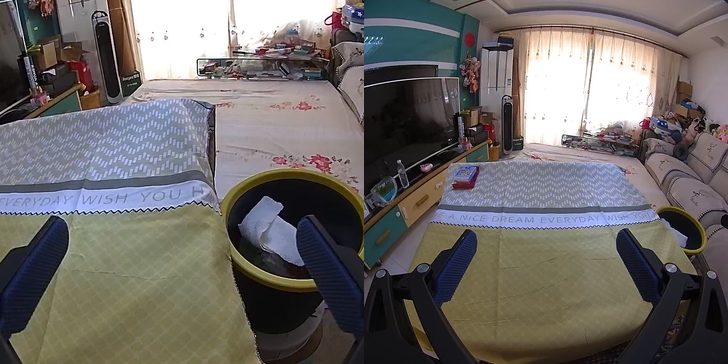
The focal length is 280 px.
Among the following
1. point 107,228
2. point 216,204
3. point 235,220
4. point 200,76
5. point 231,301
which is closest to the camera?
point 231,301

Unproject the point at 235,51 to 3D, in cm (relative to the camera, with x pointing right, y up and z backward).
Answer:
(58.5, 139.2, -272.2)

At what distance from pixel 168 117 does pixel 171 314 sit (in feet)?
1.32

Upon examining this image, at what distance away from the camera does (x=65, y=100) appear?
7.143 ft

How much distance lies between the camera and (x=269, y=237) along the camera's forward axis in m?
0.40

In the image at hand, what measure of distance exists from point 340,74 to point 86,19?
243.9 centimetres

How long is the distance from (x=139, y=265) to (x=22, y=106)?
7.226 ft

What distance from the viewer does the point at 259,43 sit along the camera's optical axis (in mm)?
2626

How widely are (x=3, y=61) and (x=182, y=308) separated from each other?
2344 millimetres

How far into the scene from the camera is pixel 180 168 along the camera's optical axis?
436 mm

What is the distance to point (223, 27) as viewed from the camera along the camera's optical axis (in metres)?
2.62

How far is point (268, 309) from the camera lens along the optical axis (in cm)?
39.2

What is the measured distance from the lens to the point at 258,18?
245.7 cm

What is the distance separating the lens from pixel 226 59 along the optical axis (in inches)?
103.30

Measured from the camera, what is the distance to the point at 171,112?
567 millimetres

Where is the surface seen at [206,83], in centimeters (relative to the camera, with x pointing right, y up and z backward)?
(22.9, 91.7, -248.5)

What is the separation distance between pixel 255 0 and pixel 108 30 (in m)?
1.54

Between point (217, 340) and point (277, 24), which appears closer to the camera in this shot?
point (217, 340)

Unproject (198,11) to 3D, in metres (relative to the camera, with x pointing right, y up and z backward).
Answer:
(0.185, 1.808, -2.561)

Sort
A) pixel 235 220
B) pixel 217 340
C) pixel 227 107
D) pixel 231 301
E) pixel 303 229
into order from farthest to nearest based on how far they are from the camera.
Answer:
pixel 227 107 → pixel 235 220 → pixel 231 301 → pixel 217 340 → pixel 303 229

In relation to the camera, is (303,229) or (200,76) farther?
(200,76)

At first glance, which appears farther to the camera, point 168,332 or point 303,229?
point 168,332

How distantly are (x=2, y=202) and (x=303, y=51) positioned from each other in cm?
274.4
